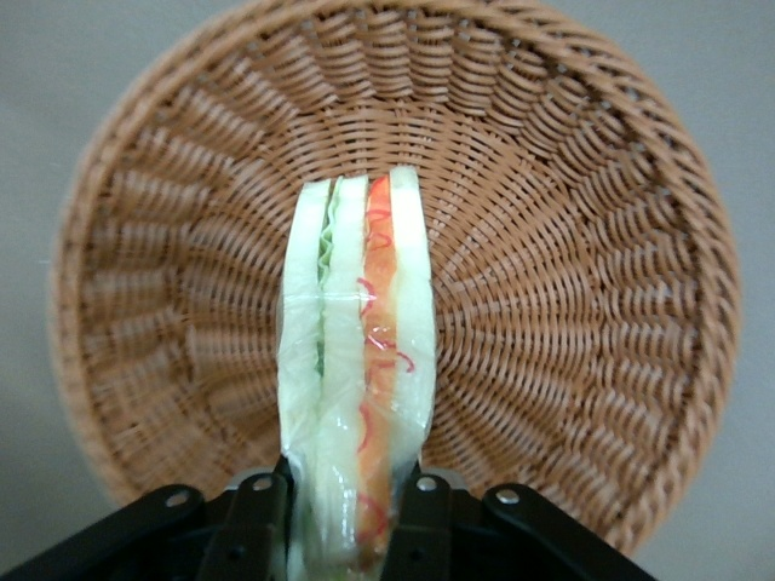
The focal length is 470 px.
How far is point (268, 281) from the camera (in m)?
0.24
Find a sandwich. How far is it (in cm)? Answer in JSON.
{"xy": [359, 363], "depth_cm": 13.9}
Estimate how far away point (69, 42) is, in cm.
23.7
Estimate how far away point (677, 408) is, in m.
0.20
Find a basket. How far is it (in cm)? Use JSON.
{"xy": [581, 303], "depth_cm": 23.3}
